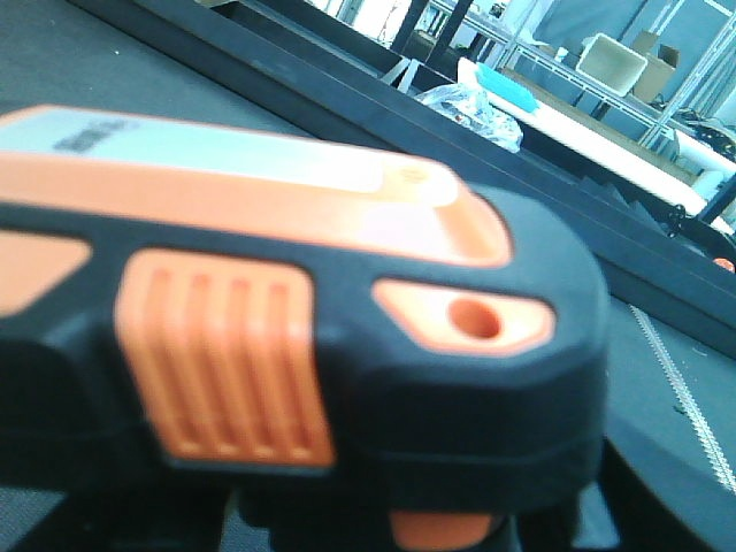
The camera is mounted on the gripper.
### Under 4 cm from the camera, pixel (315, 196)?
no

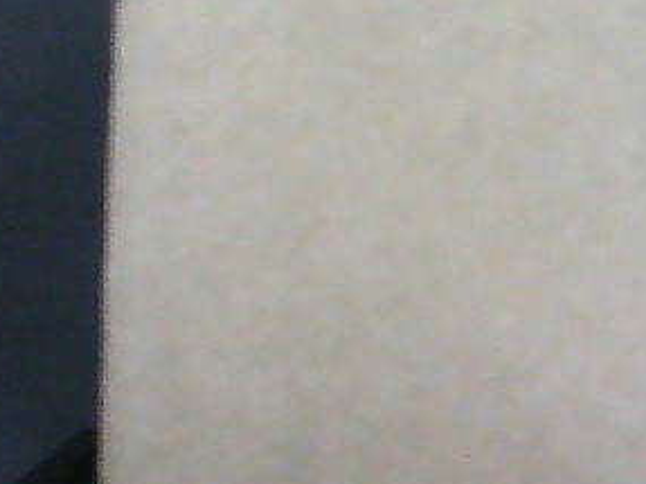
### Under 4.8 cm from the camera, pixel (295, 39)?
no

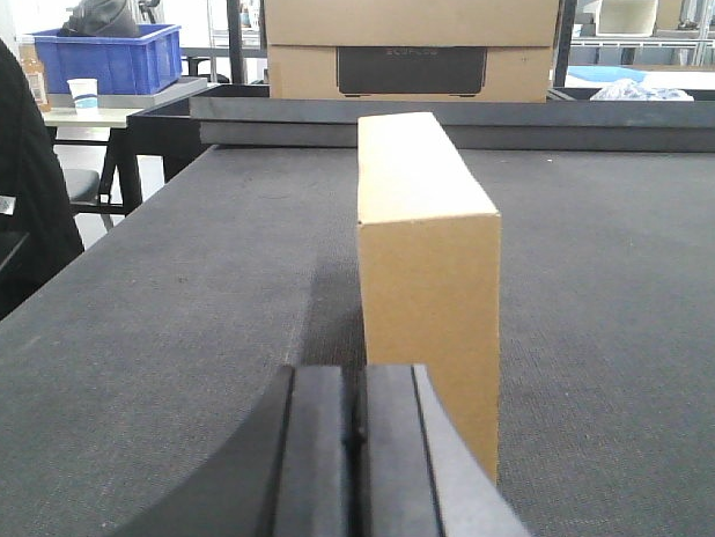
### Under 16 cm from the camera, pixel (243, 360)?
no

